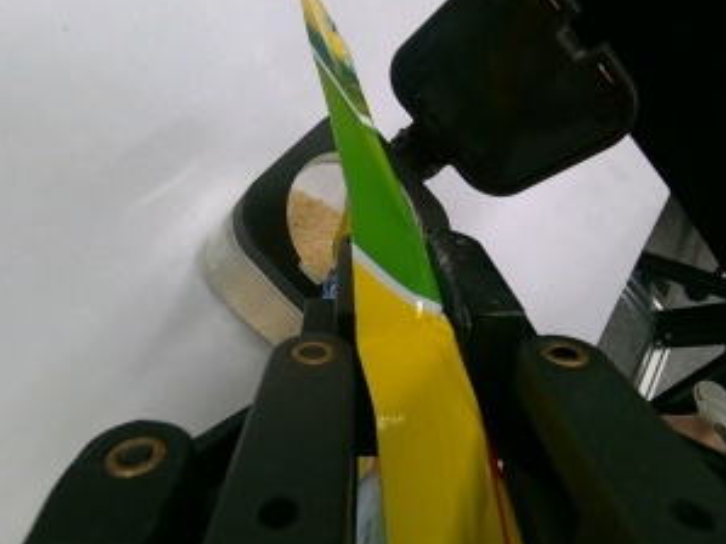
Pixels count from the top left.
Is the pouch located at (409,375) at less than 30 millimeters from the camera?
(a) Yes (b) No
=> b
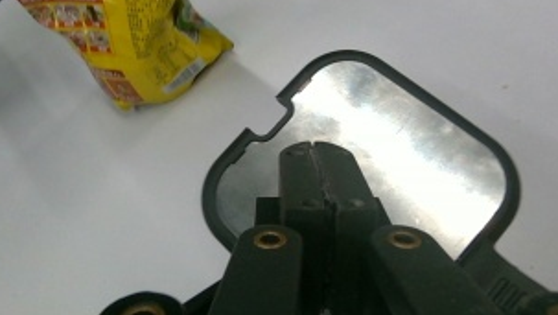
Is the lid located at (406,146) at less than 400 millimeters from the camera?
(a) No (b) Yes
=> b
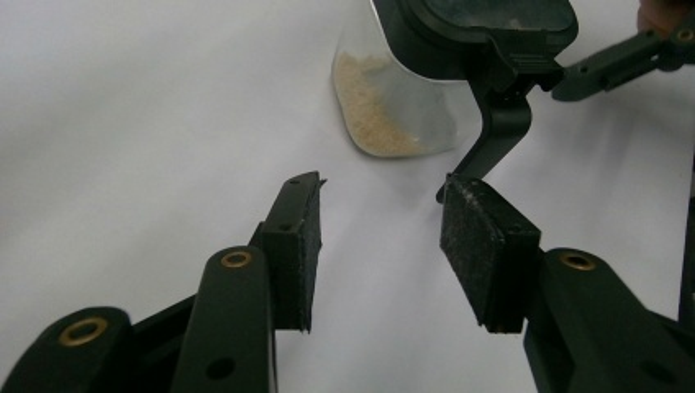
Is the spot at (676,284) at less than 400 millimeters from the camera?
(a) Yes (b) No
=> a
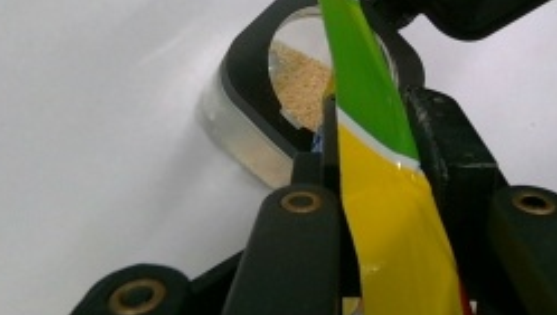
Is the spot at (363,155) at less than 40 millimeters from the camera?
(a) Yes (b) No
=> b
